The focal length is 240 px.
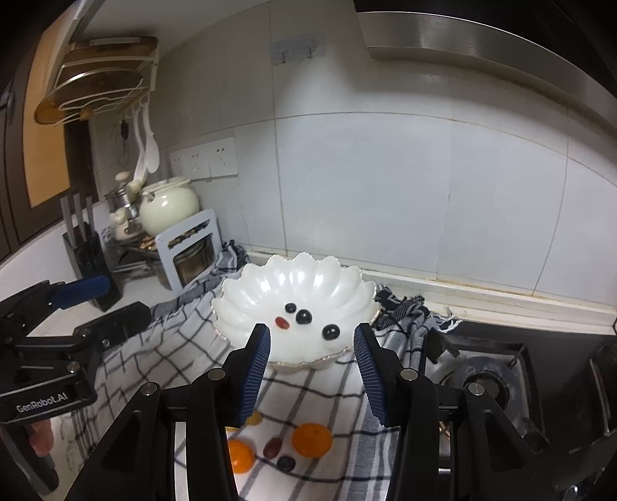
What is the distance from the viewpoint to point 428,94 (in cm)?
28.0

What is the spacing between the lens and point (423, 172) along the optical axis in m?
0.356

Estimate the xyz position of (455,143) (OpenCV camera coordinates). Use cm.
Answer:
(23.9, -20.3, 30.6)

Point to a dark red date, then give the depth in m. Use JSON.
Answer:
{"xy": [272, 447], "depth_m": 0.220}

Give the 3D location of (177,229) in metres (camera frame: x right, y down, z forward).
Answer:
(-0.285, -0.076, 0.445)

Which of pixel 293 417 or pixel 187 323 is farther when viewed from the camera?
pixel 187 323

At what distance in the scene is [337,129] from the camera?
37.5 cm

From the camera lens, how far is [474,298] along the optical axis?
0.404 metres

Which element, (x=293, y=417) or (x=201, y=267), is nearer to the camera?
(x=293, y=417)

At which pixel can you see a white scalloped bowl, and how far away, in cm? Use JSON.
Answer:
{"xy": [250, 296], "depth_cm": 45.2}

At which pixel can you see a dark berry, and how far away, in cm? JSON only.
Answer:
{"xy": [287, 464], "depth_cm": 19.9}

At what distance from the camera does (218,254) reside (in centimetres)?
57.0

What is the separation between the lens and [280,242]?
548mm

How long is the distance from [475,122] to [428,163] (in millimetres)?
120

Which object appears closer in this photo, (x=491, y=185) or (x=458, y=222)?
(x=491, y=185)

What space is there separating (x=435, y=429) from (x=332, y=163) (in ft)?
1.417

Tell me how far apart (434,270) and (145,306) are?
0.470m

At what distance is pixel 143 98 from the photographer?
365mm

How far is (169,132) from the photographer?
50.5 centimetres

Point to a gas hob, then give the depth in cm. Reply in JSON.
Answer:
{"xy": [501, 374], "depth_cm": 22.3}

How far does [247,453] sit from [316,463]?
3.13 inches
